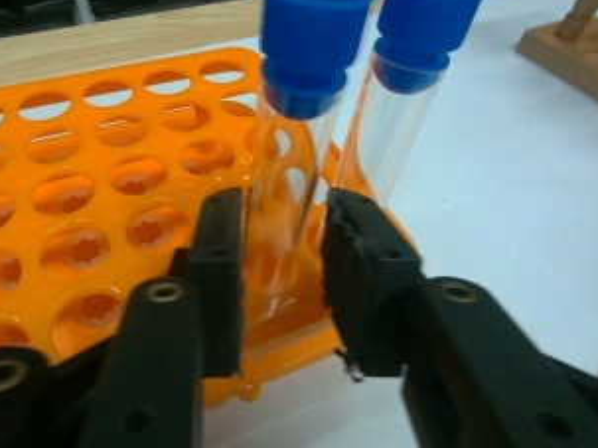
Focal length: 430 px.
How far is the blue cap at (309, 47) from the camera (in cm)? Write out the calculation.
Actual size ≈ 1.3 cm
Opposite edges: (261, 47), (358, 47)
Size in pixels = 358 − 261 = 97 px
Distance = focal length × actual size ÷ size in pixels = 430 × 1.3 ÷ 97 = 5.8 cm
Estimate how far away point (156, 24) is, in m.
0.332
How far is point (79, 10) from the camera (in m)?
1.416
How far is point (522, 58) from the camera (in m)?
0.285
